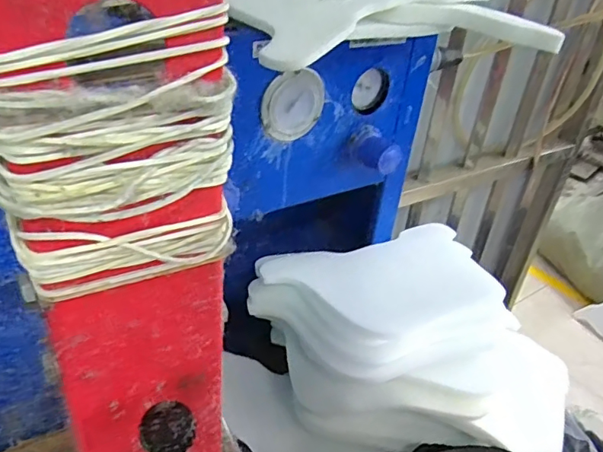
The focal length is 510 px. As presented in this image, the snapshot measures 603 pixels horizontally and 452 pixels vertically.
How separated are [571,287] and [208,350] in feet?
6.515

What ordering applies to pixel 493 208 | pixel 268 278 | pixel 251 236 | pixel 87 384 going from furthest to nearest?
pixel 493 208
pixel 251 236
pixel 268 278
pixel 87 384

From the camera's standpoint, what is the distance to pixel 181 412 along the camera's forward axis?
0.177 metres

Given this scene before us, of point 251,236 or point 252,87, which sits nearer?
point 252,87

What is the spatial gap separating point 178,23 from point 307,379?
1.294ft

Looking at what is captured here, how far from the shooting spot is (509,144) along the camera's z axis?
2.833 ft

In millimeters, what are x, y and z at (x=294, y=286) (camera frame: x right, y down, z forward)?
(-7, 57, 485)

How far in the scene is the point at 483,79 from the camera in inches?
30.16

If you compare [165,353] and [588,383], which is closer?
[165,353]

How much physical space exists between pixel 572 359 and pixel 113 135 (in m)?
1.767

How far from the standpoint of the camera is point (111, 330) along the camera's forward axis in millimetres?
162

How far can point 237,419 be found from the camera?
525 mm

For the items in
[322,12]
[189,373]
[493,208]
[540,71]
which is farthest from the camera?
[493,208]

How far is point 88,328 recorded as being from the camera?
15.6 centimetres

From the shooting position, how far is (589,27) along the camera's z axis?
0.802 metres

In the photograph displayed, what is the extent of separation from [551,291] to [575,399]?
1.397 feet

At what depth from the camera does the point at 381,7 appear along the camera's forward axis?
371 millimetres

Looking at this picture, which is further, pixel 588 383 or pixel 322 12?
pixel 588 383

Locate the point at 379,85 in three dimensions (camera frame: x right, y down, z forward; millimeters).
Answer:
(67, -122, 453)

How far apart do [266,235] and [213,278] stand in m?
0.427

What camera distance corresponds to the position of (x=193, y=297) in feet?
0.573

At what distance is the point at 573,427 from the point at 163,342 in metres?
0.935

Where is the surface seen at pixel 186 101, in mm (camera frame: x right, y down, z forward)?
(-29, -31, 128)
